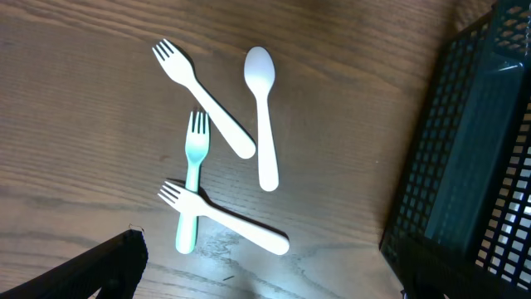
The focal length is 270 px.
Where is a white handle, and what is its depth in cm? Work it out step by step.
Location: (241, 141)
Opposite edges: (191, 83), (251, 155)
Size in pixels = sqrt((251 - 191)^2 + (155 - 83)^2) = 94 px
Real size ≈ 10.4 cm
Distance from the camera = focal length * real size / size in pixels = 270 * 10.4 / 94 = 29.9 cm
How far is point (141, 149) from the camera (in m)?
0.30
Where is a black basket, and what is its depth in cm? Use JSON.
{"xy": [461, 206], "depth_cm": 31.6}
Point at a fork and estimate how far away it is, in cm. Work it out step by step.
Location: (176, 65)
Opposite edges: (159, 43), (249, 157)
Size in pixels = sqrt((249 - 159)^2 + (157 - 43)^2) = 145 px
Real size ≈ 16.0 cm
Distance from the camera = focal length * real size / size in pixels = 270 * 16.0 / 145 = 29.8 cm
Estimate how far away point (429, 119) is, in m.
0.29
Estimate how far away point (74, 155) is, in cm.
30.1
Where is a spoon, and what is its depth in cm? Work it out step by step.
Location: (259, 70)
Opposite edges: (258, 46), (263, 188)
Size in pixels = sqrt((263 - 258)^2 + (188 - 46)^2) = 142 px
Real size ≈ 15.9 cm
Distance from the camera = focal length * real size / size in pixels = 270 * 15.9 / 142 = 30.2 cm
